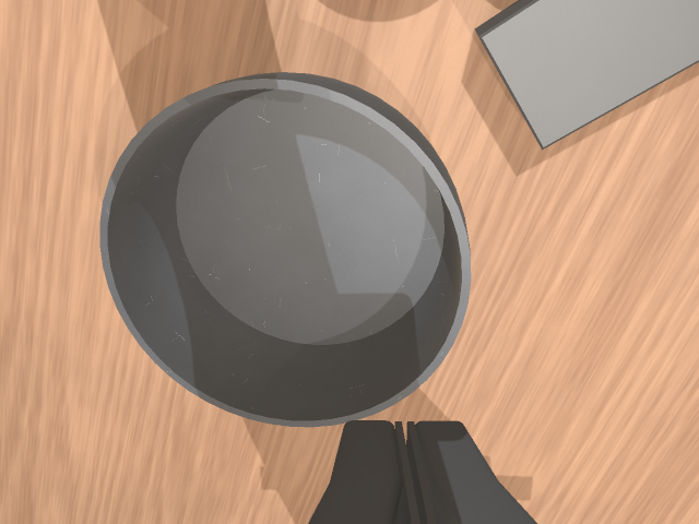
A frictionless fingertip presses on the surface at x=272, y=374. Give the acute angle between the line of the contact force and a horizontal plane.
8°

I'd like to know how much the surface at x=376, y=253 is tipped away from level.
0°

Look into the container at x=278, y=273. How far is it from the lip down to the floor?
4.6 cm

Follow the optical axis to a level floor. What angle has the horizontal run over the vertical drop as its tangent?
25°

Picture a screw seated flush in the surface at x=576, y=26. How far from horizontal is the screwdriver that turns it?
90°

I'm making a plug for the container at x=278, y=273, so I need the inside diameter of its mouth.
12.5 cm

